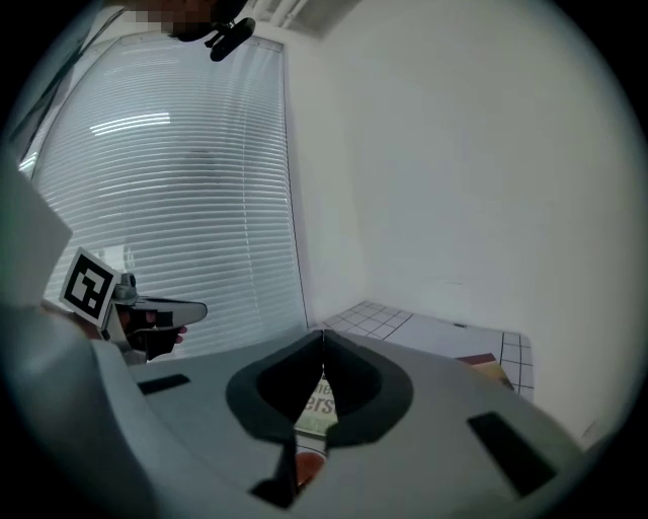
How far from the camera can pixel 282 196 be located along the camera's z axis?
499 mm

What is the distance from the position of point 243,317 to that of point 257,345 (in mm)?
103

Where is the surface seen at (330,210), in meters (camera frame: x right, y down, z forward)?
(0.022, -0.181, 0.575)

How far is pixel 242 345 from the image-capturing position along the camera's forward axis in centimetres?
41.4

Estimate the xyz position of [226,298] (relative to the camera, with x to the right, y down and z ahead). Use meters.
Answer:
(-0.294, 0.124, 0.402)

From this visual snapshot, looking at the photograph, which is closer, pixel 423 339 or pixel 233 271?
pixel 423 339

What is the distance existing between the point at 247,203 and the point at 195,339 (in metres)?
0.445

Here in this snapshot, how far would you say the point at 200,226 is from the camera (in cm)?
36.3

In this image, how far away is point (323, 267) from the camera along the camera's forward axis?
1.808ft

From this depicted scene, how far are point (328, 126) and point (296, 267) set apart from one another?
65.3 centimetres

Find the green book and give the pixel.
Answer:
(319, 400)

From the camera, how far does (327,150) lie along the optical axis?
57.4cm

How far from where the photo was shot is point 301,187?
20.09 inches

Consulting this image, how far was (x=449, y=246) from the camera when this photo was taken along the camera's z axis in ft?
1.228

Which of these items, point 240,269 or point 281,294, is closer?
point 240,269

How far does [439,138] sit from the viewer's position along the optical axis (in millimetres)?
321

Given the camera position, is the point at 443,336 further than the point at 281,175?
No

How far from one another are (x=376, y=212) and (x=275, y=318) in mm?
537
